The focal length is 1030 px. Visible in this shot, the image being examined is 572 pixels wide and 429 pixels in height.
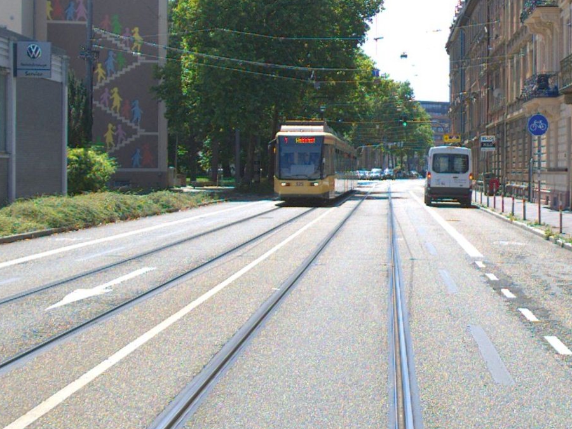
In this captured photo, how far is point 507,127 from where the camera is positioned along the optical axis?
56.8 m

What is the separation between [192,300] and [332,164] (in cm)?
3314

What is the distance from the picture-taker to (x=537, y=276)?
15.4 metres

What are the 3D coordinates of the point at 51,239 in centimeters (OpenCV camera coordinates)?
(-516, 52, 2365)

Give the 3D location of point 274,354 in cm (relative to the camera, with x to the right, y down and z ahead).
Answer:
(-9, 113, 884)

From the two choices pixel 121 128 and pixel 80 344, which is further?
pixel 121 128

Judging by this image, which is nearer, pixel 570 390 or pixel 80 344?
pixel 570 390

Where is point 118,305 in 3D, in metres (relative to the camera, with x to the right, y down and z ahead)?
(-1.88, 0.98, 12.02)

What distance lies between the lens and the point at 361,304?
39.8 feet

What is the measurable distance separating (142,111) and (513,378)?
190ft

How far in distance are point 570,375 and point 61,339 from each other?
460 centimetres

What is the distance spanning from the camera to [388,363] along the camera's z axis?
839cm

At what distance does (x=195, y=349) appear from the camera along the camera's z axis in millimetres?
8967

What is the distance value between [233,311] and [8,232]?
1367 cm

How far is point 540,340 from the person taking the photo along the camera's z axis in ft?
30.7

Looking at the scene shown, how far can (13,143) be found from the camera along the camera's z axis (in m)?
37.3

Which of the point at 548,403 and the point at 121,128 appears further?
the point at 121,128

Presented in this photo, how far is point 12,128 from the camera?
37272 millimetres

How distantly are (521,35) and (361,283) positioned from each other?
38813 millimetres

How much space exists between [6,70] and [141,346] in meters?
29.6

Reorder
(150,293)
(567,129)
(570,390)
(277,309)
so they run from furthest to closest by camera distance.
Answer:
(567,129)
(150,293)
(277,309)
(570,390)

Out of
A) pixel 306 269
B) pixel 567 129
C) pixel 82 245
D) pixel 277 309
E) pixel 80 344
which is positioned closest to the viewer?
pixel 80 344

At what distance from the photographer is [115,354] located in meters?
8.79
